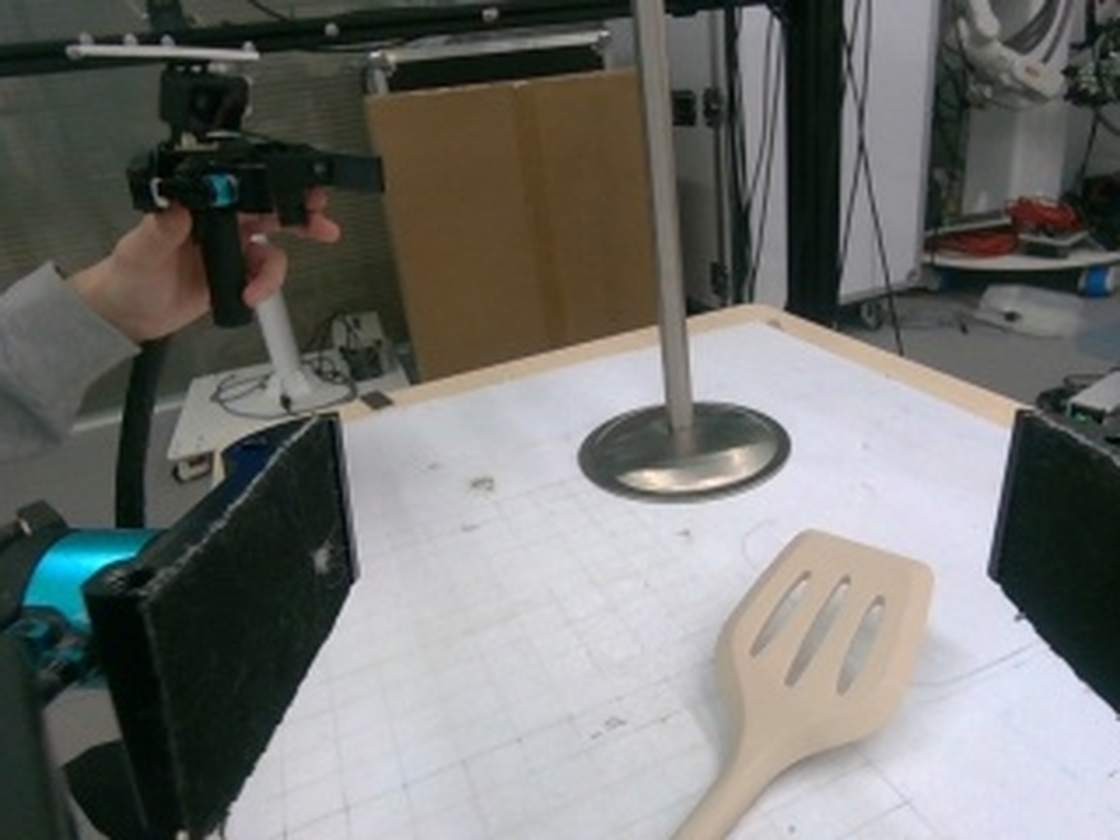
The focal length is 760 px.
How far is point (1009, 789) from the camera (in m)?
0.273
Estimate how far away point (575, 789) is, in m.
0.295
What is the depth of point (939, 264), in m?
2.687
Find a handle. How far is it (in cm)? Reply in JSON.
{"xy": [218, 232], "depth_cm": 45.2}
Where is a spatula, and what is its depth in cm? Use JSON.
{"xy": [824, 624], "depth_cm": 33.5}
